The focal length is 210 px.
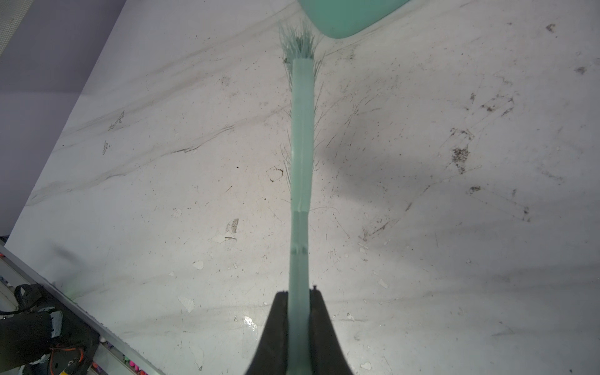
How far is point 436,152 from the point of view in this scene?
0.772 ft

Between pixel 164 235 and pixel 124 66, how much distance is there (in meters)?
0.394

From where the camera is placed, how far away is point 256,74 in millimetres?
344

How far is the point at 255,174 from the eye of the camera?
0.974 ft

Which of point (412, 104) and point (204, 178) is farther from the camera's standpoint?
point (204, 178)

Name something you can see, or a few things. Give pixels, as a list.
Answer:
- green brush [302,136]

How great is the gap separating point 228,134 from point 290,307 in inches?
11.61

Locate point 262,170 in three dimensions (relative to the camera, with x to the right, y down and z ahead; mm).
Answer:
(-47, -14, 295)

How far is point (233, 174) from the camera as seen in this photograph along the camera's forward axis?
30.8cm

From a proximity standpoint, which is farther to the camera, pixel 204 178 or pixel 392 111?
pixel 204 178

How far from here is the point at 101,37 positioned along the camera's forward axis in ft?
1.737

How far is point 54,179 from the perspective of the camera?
44.0 centimetres

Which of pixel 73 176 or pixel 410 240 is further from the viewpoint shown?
pixel 73 176

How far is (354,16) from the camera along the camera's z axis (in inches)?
10.89

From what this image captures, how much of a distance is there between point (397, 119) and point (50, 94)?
0.733 m

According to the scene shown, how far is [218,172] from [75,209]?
0.314 m

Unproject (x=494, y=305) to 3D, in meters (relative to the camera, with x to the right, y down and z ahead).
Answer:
(0.178, 0.105, 0.189)

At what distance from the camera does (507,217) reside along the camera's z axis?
20.2 centimetres
